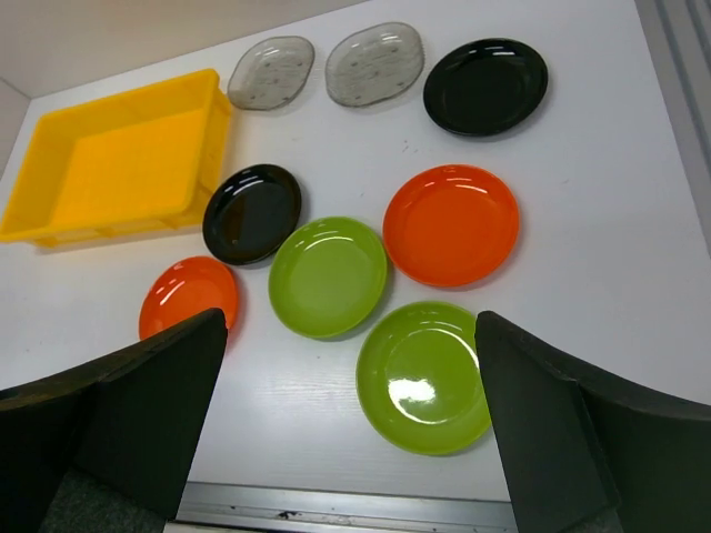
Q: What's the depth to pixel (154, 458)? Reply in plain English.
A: It's about 101 mm away.
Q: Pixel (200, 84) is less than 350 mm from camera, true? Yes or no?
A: no
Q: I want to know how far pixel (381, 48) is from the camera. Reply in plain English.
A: Approximately 636 mm.
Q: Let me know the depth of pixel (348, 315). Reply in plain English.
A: About 499 mm from the camera.
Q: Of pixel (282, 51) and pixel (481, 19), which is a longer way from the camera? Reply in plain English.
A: It would be pixel (282, 51).
